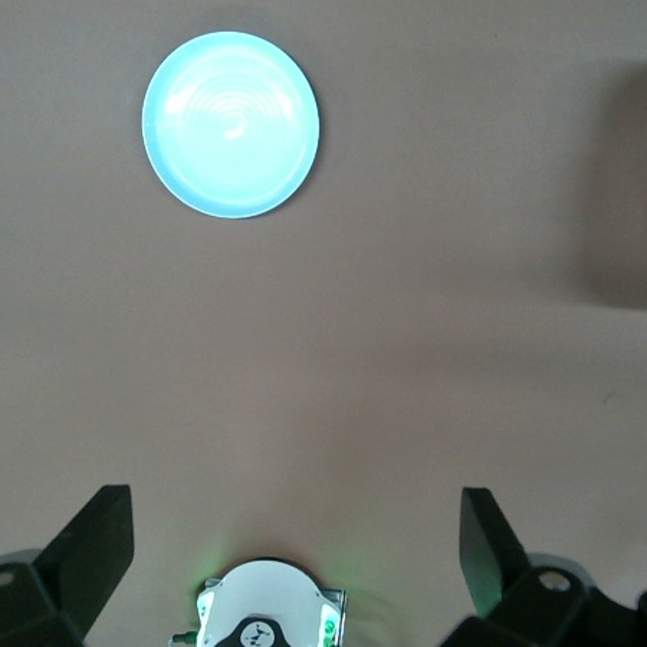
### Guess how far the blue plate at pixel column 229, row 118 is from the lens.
The blue plate at pixel column 229, row 118 sits about 58.3 cm away.

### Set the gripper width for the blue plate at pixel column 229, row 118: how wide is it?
18.3 cm wide.

